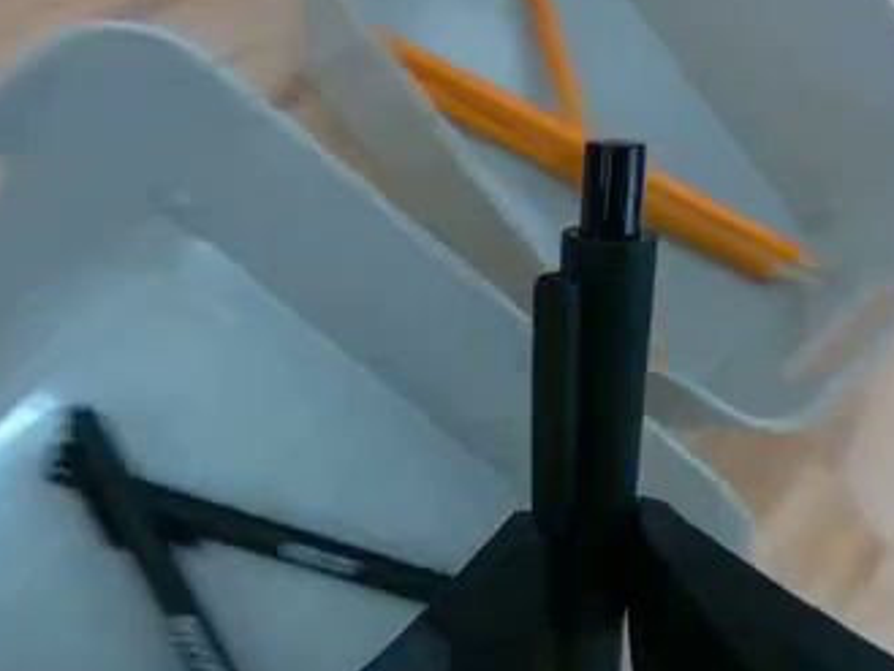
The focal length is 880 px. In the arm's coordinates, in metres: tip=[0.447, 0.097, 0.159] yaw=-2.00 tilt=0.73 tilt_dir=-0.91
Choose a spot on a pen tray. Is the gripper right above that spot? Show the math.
Pen tray: pixel (751, 61)
Where the gripper would land: (333, 602)
Gap right in the image: about 0.133 m
Gap up in the image: about 0.190 m
Image right, in the arm's axes = (cos(yaw), sin(yaw)) = (cos(-2.00), sin(-2.00)) = (-0.416, -0.909)
Image up, in the arm's axes = (-sin(yaw), cos(yaw)) = (0.909, -0.416)
Move = gap right * image right + gap up * image up = 0.133 * (-0.416, -0.909) + 0.190 * (0.909, -0.416) = (0.117, -0.200) m
Target = tip + move = (0.447, 0.097) + (0.117, -0.200) = (0.564, -0.103) m
Length of the move = sqrt(0.117^2 + (-0.200)^2) = 0.232 m
Lined up (within 0.02 m)? 0.232 >= 0.02, so no
